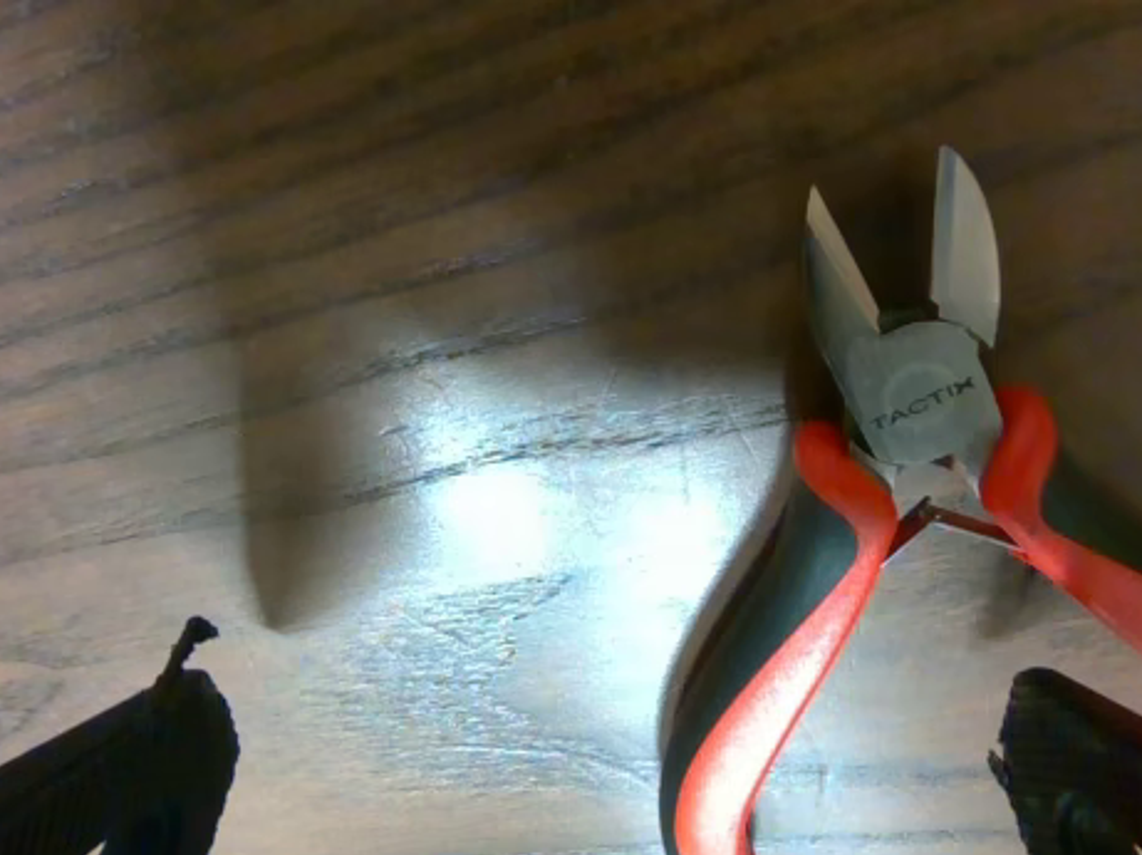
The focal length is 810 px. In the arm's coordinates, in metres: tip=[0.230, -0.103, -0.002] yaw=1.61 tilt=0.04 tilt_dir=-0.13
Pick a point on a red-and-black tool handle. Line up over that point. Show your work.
Red-and-black tool handle: at (1103, 556)
Spot straight below the gripper: (609, 658)
Error right in the picture ≈ 0.052 m
Error up in the picture ≈ 0.026 m
Picture right, in the arm's axes = (cos(yaw), sin(yaw)) = (cos(1.61), sin(1.61)) = (-0.039, 0.999)
Picture up, in the arm's axes = (-sin(yaw), cos(yaw)) = (-0.999, -0.039)
Move = error right · picture right + error up · picture up = 0.052 · (-0.039, 0.999) + 0.026 · (-0.999, -0.039) = (-0.028, 0.051) m
Goal = tip + move = (0.230, -0.103) + (-0.028, 0.051) = (0.202, -0.052) m
Distance to move = √((-0.028)² + 0.051²) = 0.058 m
Lined up already (within 0.02 m)? 0.058 ≥ 0.02, so no
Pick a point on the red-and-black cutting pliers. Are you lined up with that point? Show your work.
Red-and-black cutting pliers: at (927, 410)
Spot straight below the gripper: (609, 658)
Error right in the picture ≈ 0.031 m
Error up in the picture ≈ 0.042 m
Picture right, in the arm's axes = (cos(yaw), sin(yaw)) = (cos(1.61), sin(1.61)) = (-0.039, 0.999)
Picture up, in the arm's axes = (-sin(yaw), cos(yaw)) = (-0.999, -0.039)
Move = error right · picture right + error up · picture up = 0.031 · (-0.039, 0.999) + 0.042 · (-0.999, -0.039) = (-0.043, 0.029) m
Goal = tip + move = (0.230, -0.103) + (-0.043, 0.029) = (0.187, -0.074) m
Distance to move = √((-0.043)² + 0.029²) = 0.052 m
Lined up (within 0.02 m)? 0.052 ≥ 0.02, so no
